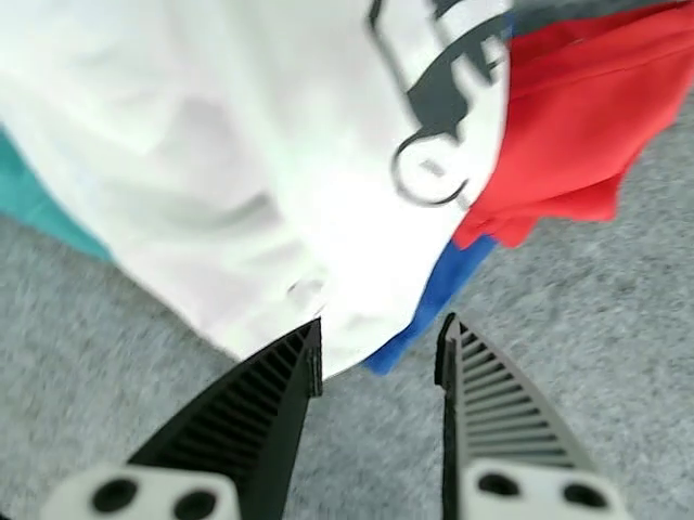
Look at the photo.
What's the depth to the blue shirt located at x=423, y=315?
A: 5.6 inches B: 2.3 inches C: 8.6 inches D: 3.6 inches
Answer:
C
How far from the camera would you say the red shirt located at x=575, y=119 is?
A: 36.1 inches B: 7.0 inches C: 12.1 inches D: 20.9 inches
Answer:
B
What's the depth of the spot at x=676, y=439 in this frame?
A: 15.5 inches B: 9.8 inches
Answer:
B
Is distance camera to the spot at x=576, y=65 smaller than 10 inches?
A: No B: Yes
Answer:
B
Which has the larger distance to the camera, the spot at x=563, y=85 or the spot at x=345, y=394?
A: the spot at x=563, y=85 B: the spot at x=345, y=394
Answer:
B
